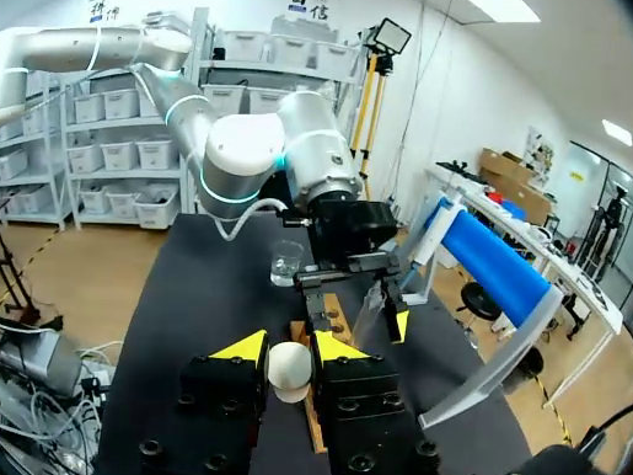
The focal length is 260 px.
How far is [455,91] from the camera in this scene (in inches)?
91.97

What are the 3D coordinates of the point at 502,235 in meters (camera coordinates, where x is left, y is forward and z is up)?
(-2.310, 2.612, 0.028)

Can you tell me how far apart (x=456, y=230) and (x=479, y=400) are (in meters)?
0.32

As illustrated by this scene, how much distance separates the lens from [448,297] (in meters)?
1.91

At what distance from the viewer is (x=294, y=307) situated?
1.658 ft

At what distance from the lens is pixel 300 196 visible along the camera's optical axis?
32.3cm

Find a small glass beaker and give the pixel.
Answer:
(287, 263)

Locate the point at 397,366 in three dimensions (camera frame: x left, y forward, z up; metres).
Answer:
(-0.152, 0.414, -0.230)

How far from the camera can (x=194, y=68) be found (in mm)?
1335

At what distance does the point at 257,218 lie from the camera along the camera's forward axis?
803 mm

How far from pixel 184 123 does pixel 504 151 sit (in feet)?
13.08

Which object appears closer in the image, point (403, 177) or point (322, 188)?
point (322, 188)

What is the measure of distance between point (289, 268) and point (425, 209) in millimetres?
294

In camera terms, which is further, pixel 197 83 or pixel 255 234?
pixel 197 83

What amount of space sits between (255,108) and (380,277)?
1.60m

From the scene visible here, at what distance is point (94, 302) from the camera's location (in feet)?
3.66

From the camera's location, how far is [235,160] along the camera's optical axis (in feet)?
0.98

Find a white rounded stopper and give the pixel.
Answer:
[289, 374]

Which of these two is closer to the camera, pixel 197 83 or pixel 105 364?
pixel 105 364
